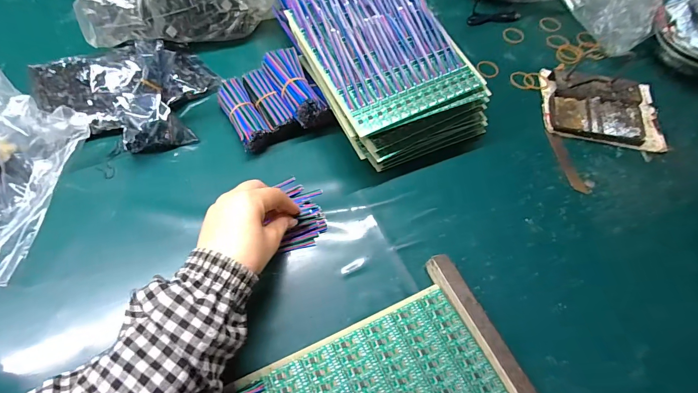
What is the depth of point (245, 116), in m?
0.44
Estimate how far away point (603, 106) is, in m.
0.47
